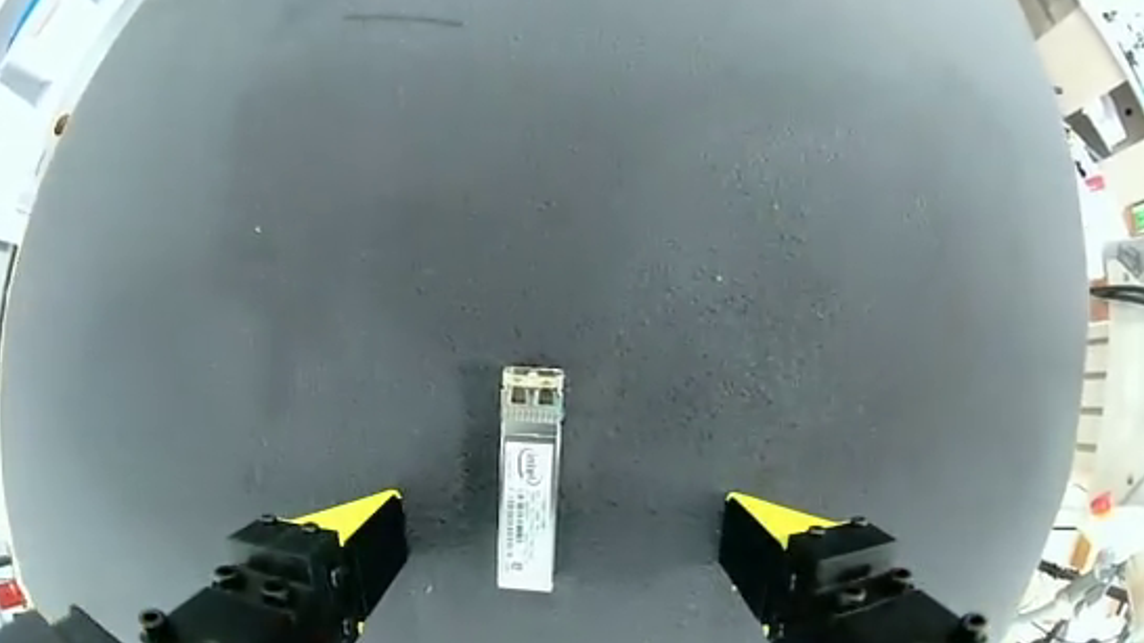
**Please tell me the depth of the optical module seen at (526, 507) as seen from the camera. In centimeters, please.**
9.7

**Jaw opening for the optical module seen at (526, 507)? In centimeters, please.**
1.4

